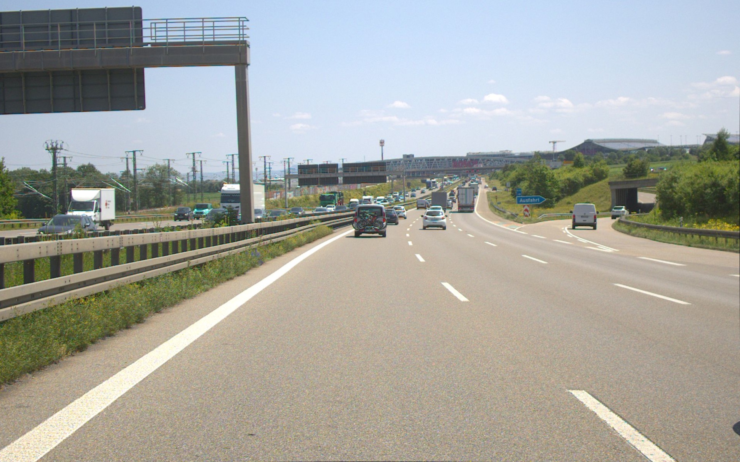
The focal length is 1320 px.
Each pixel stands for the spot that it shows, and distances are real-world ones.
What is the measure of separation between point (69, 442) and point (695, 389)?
5.67 meters

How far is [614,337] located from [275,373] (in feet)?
18.8

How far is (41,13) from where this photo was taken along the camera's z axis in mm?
55333

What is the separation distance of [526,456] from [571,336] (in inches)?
332

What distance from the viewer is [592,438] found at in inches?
360

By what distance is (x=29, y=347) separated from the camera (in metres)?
12.0

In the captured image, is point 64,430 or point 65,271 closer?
point 64,430

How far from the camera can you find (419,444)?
8.85 meters

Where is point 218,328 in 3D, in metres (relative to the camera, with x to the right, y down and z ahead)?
(-1.97, 1.34, 17.49)

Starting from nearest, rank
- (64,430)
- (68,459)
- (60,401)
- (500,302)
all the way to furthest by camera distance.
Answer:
1. (68,459)
2. (64,430)
3. (60,401)
4. (500,302)

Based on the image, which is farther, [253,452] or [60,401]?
[60,401]

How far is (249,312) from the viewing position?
20.1 meters

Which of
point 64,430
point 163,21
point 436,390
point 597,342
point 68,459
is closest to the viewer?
point 68,459

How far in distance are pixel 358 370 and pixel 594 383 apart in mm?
2281

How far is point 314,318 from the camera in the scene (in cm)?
1929

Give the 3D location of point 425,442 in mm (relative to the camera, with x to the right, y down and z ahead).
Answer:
(387, 1441, 8859)

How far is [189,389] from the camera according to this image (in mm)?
11442

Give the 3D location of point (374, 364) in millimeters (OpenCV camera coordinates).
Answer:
(72, 1404, 13550)

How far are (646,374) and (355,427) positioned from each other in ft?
14.4

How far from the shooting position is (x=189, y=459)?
830cm

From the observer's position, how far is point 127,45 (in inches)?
2123

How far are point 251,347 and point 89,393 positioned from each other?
4.06m

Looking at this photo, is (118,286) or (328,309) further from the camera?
(328,309)
